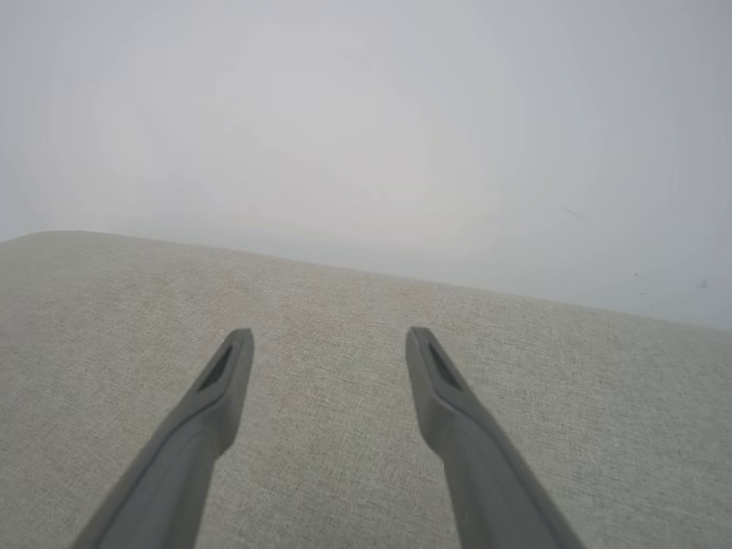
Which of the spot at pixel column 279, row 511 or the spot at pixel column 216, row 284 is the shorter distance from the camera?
spot at pixel column 279, row 511

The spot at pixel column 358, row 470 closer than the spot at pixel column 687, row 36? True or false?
true

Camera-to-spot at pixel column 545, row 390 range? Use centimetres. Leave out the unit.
25.0

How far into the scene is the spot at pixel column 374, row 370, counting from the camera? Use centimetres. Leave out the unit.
25.9

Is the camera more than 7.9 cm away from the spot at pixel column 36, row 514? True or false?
true

